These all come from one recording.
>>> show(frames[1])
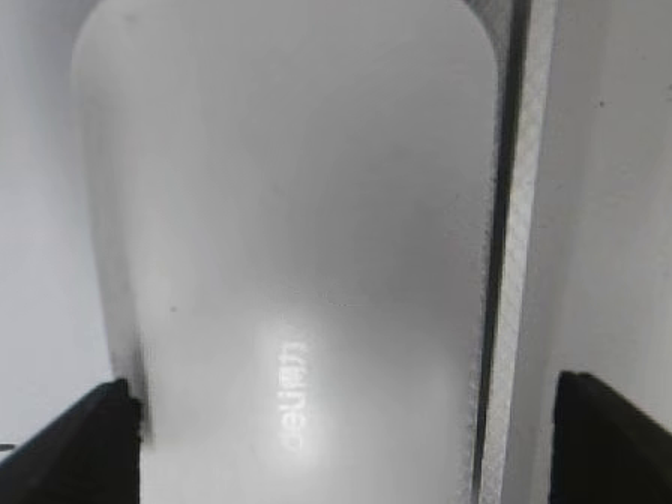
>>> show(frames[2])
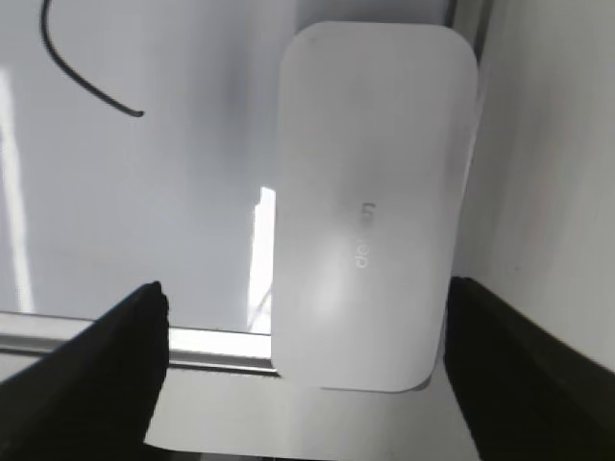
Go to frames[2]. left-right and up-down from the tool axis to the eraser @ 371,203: 2.4 cm to the right, 0.8 cm up
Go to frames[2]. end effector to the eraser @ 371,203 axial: 5.2 cm
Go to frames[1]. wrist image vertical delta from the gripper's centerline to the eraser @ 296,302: 1.9 cm up
